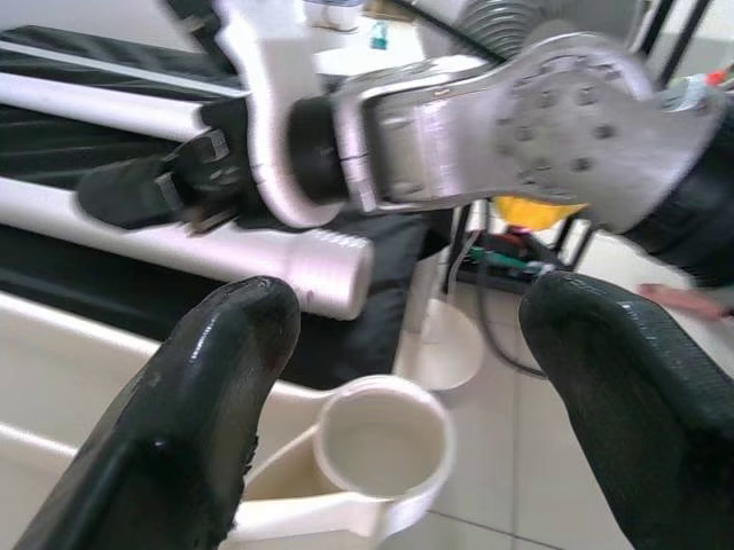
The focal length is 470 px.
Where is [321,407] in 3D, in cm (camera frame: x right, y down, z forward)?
(-2.4, 6.5, 22.1)

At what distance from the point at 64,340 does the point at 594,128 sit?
0.893 feet

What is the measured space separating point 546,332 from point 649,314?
22mm

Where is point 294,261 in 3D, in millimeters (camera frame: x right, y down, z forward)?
(-49, -6, 297)

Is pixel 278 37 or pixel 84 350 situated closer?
pixel 278 37

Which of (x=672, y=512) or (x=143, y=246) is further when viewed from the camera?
(x=143, y=246)

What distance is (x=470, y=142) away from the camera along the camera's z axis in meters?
0.172

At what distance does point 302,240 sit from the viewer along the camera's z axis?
304 mm

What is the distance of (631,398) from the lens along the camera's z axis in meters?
0.067

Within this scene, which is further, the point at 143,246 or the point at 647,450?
the point at 143,246

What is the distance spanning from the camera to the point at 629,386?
0.067 meters

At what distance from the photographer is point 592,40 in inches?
5.88

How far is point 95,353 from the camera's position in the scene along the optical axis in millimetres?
245

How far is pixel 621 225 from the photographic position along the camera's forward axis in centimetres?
17.0

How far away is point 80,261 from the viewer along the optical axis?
329 millimetres

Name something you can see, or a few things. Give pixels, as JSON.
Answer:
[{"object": "socket", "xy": [384, 435]}]

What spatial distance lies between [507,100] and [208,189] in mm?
125

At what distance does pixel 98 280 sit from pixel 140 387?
11.79 inches
